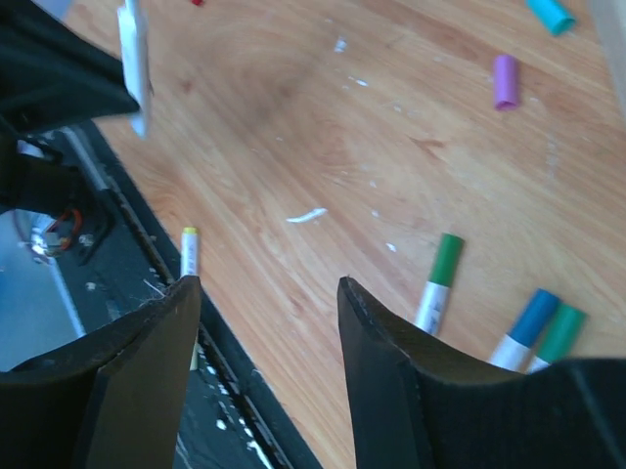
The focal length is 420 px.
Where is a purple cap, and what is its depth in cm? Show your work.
Location: (507, 102)
Endpoints: (504, 55), (507, 109)
Size in the image = sqrt((507 - 504)^2 + (109 - 55)^2) = 54 px
Real size ≈ 3.2 cm
Distance from the camera = focal length * real size / size in the image = 420 * 3.2 / 54 = 24.9 cm
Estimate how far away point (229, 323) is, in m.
0.342
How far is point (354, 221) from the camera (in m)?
0.294
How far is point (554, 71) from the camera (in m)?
0.239
